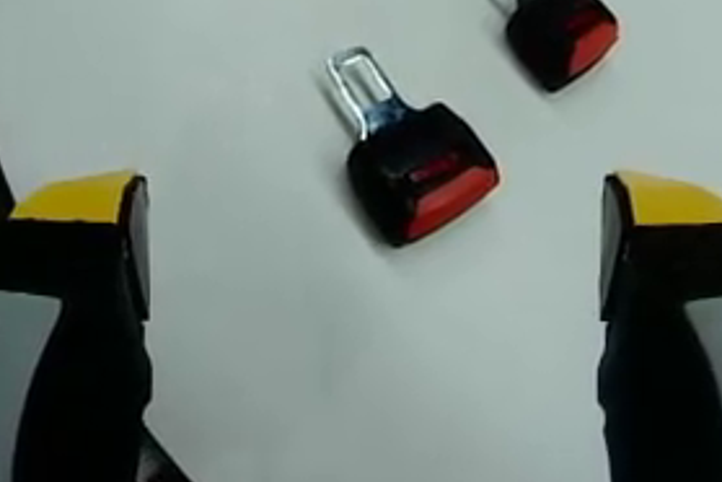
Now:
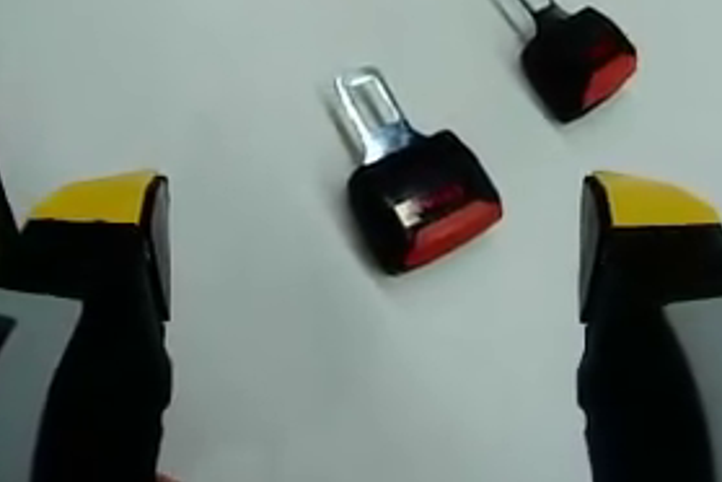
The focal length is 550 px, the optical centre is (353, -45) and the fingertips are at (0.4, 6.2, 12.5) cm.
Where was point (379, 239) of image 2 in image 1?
[380, 212]
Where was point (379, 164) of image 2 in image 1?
[375, 139]
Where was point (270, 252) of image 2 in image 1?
[273, 233]
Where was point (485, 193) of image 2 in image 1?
[480, 159]
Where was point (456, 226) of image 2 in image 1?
[455, 194]
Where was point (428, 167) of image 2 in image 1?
[423, 138]
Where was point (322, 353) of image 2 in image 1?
[330, 330]
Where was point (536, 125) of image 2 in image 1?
[524, 95]
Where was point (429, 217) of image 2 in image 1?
[427, 186]
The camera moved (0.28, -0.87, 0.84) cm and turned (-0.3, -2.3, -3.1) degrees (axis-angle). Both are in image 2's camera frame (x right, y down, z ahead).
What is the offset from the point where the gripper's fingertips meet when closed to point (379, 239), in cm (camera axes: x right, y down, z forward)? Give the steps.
Match in image 1: (380, 212)
Lens distortion: too large to triangulate
Depth ≈ 19.2 cm
Right of the camera ≈ 1.0 cm
Down from the camera ≈ 11.0 cm
Offset = (right, down, depth) - fingertips = (1.0, 11.0, 19.2) - (0.4, 6.2, 12.5) = (0.6, 4.8, 6.7) cm
If I closed now, would that point be between the fingertips? no
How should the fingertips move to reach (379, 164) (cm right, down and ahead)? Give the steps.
Match in image 1: (375, 139)
Lens distortion: too large to triangulate
Depth ≈ 20.3 cm
Right of the camera ≈ 1.0 cm
Down from the camera ≈ 8.1 cm
Offset = (right, down, depth) - fingertips = (1.0, 8.1, 20.3) - (0.4, 6.2, 12.5) = (0.6, 1.9, 7.8) cm
If I closed now, would that point be between the fingertips? no
